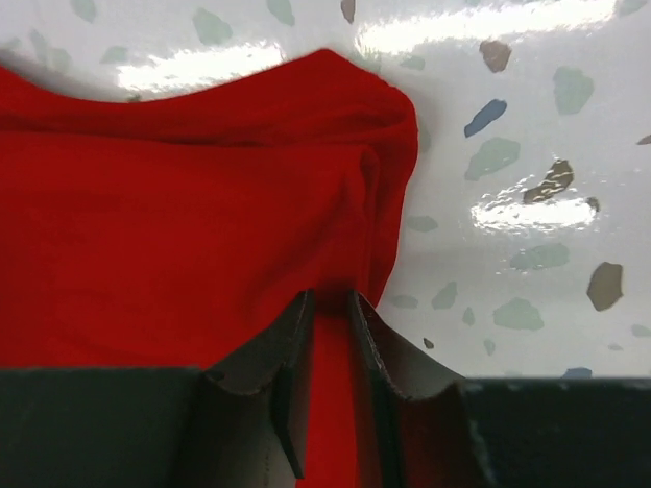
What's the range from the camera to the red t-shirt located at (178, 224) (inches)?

The distance from the camera to the red t-shirt located at (178, 224) is 6.7 in.

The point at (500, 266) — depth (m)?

Seen from the camera, the point at (500, 266) lies at a depth of 0.160 m.

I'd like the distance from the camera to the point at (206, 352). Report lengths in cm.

Relative to the camera, the point at (206, 352) sits at a depth of 19.6 cm.

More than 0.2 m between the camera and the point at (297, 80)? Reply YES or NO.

NO.

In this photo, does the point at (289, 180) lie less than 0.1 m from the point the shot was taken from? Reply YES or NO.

NO.

